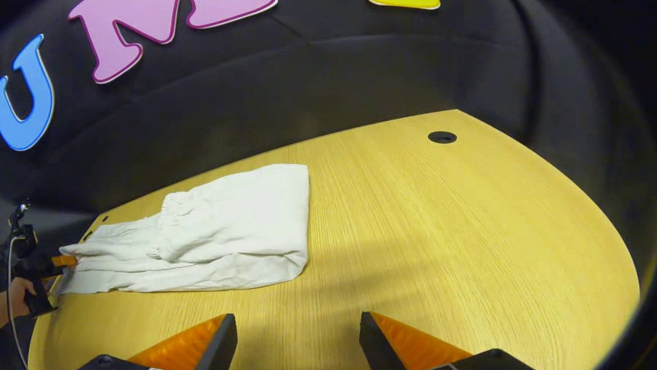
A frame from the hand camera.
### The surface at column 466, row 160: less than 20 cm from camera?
No.

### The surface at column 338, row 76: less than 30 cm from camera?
No.

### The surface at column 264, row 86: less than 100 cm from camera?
Yes.

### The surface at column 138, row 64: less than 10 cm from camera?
No.

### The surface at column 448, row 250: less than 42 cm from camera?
Yes.

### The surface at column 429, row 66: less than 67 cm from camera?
Yes.

